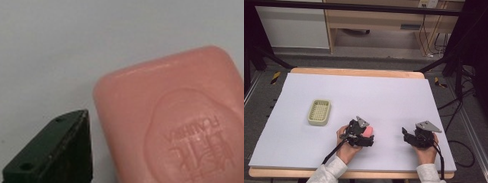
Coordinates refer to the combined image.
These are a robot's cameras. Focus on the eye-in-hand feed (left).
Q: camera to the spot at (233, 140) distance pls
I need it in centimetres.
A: 9.5cm
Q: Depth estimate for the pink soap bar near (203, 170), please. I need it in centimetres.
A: 9.2cm
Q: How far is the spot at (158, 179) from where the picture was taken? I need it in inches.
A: 3.6in
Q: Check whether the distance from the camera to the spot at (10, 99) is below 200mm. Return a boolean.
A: true
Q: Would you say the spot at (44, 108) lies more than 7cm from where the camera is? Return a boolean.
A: true
